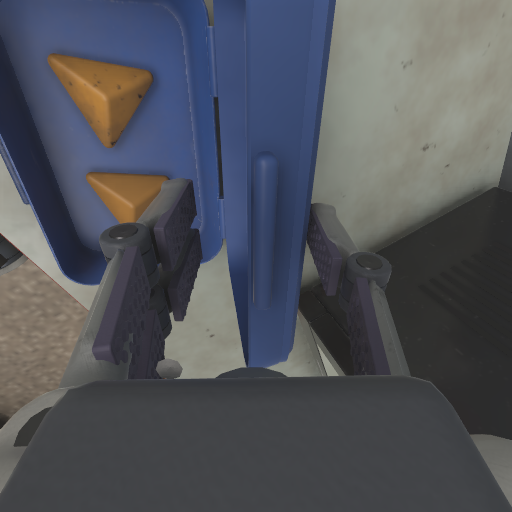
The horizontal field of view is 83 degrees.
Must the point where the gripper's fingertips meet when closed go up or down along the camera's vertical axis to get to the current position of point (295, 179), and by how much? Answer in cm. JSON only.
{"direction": "up", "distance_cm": 2.0}

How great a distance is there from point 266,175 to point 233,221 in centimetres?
16.7

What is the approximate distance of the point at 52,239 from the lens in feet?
0.739

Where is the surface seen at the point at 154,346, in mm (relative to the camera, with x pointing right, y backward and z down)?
(-32, -92, 29)

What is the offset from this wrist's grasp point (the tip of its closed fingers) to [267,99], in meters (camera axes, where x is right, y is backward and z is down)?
(0.005, 0.042, -0.040)

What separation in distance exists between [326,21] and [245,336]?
17.8 centimetres

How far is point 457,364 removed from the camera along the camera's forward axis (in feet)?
0.915

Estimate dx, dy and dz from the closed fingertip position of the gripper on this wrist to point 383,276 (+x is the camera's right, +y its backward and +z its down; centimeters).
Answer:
(4.3, 3.9, 1.5)

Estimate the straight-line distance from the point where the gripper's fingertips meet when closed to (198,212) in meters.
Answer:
0.176

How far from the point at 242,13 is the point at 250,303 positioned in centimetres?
18.0

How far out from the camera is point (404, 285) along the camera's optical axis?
1.182ft

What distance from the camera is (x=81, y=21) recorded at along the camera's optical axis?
193 millimetres

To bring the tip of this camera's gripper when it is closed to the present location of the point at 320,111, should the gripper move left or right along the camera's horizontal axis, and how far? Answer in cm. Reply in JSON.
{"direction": "right", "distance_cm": 2.4}

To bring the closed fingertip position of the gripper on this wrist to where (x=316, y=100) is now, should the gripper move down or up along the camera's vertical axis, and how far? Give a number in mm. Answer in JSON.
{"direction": "up", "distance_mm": 42}

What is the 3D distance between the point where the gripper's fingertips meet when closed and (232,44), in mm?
144

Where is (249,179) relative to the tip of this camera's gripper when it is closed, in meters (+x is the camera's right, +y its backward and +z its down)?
(0.000, 0.029, -0.019)

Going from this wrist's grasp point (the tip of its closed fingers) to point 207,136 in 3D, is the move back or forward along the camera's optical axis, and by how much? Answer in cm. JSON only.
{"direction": "forward", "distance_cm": 10.4}

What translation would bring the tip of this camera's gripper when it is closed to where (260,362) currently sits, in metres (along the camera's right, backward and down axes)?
(0.004, -0.031, 0.068)

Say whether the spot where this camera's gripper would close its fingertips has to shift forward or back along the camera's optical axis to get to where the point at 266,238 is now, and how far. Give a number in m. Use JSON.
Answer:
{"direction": "back", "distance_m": 0.022}

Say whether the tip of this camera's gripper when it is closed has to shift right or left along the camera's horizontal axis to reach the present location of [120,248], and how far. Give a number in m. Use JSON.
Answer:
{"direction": "left", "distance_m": 0.038}
